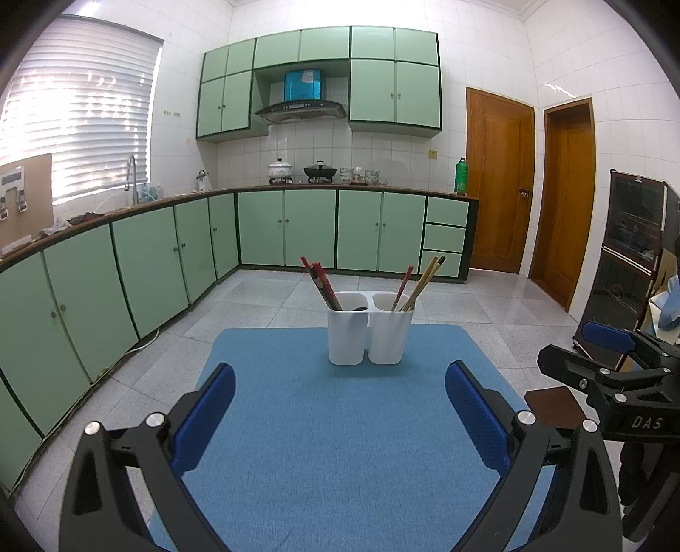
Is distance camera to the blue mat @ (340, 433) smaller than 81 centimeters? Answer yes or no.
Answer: yes
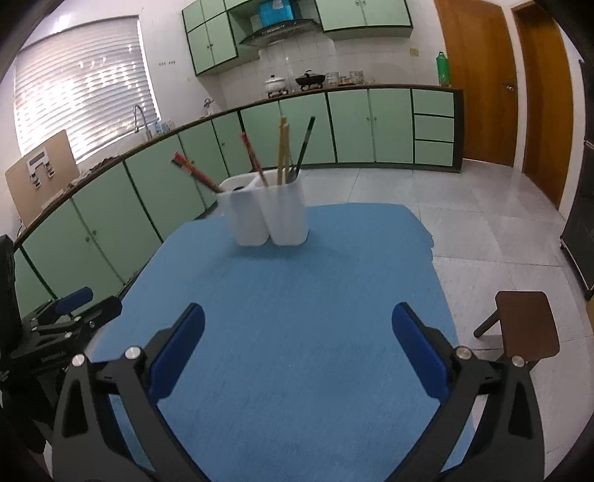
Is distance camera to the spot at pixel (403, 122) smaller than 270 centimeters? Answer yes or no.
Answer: yes
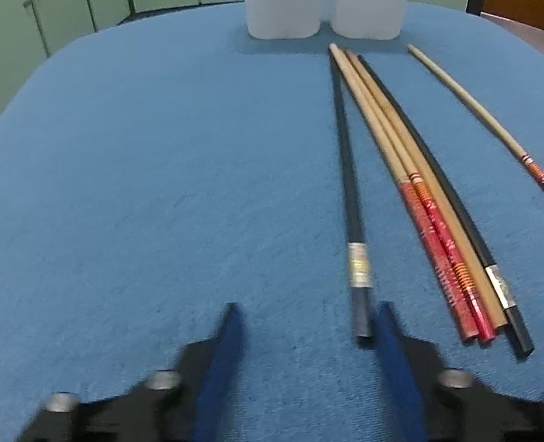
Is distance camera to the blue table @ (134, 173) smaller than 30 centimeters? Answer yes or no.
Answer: yes
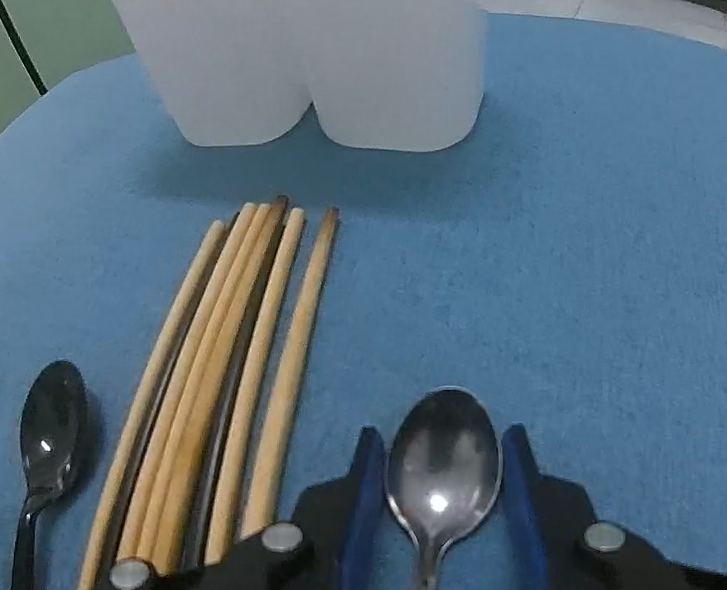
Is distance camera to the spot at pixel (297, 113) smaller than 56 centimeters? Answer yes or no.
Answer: yes
